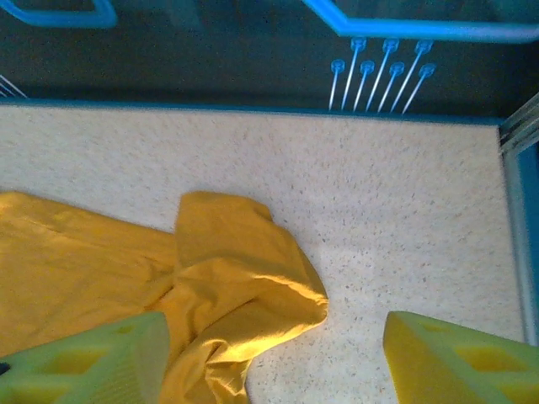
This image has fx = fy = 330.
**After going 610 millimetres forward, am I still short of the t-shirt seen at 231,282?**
No

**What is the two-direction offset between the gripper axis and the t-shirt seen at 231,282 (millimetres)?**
left by 51 and down by 189

